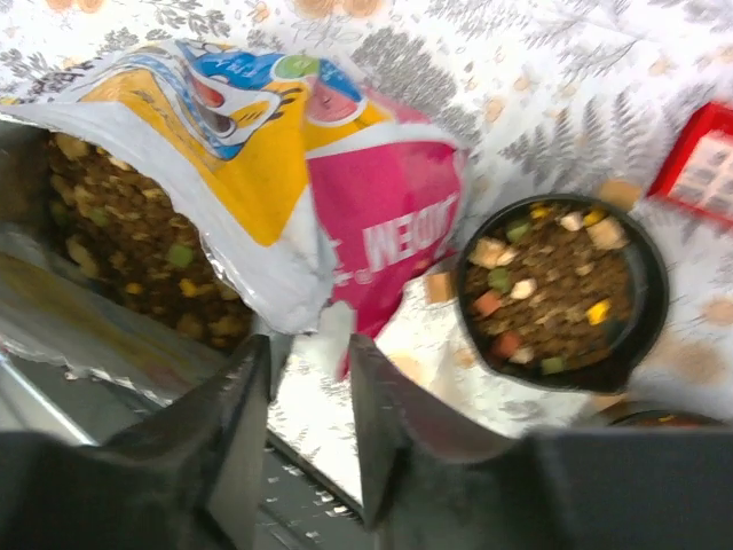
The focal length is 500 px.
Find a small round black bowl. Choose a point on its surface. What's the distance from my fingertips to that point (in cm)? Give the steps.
Where the fingertips would meet: pixel (309, 341), depth ≈ 14.9 cm
Small round black bowl: pixel (603, 377), depth ≈ 32.4 cm
Forward = object depth - fingertip depth = 32.4 - 14.9 = 17.5 cm
Right of the fingertips ≈ 19.2 cm
Down from the fingertips ≈ 4.6 cm
Total distance = sqrt(forward^2 + right^2 + down^2) = sqrt(17.5^2 + 19.2^2 + 4.6^2) = 26.4 cm
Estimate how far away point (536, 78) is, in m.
0.366
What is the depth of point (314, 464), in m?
0.432
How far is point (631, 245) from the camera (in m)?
0.322
